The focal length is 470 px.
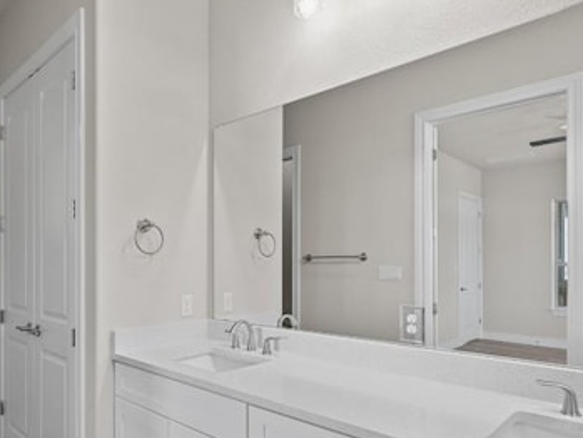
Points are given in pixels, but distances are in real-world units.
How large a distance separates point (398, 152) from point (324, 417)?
102 centimetres

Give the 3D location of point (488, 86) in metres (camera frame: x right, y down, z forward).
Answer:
(0.63, -0.42, 1.58)

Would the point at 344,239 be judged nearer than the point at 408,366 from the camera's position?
No

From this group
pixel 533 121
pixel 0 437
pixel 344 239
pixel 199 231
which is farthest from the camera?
pixel 0 437

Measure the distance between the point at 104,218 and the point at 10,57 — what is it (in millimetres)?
1622

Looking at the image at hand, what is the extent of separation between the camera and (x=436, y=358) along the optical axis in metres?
1.56

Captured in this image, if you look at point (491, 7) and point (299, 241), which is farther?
point (299, 241)

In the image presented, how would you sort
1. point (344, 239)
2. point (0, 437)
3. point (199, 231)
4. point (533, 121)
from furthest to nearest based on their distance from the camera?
point (0, 437), point (199, 231), point (344, 239), point (533, 121)

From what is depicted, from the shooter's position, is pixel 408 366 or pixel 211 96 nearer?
pixel 408 366

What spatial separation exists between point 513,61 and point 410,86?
1.15 feet

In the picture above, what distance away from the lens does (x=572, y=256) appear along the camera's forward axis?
1.35 meters

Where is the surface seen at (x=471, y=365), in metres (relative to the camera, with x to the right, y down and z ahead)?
(0.58, 0.47, 1.48)

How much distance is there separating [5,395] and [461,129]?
9.76ft

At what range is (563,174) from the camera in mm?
1393

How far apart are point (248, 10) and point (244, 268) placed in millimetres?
1221

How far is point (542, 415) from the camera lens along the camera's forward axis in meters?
1.19

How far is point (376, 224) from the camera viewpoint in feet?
6.03

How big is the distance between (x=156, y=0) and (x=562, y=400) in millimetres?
2298

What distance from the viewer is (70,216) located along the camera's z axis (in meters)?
2.15

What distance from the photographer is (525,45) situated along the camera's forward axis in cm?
150

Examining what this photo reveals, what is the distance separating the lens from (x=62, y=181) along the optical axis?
7.44 feet

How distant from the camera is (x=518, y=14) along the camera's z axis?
58.6 inches

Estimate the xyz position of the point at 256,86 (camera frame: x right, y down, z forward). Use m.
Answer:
(-0.17, -0.61, 2.25)
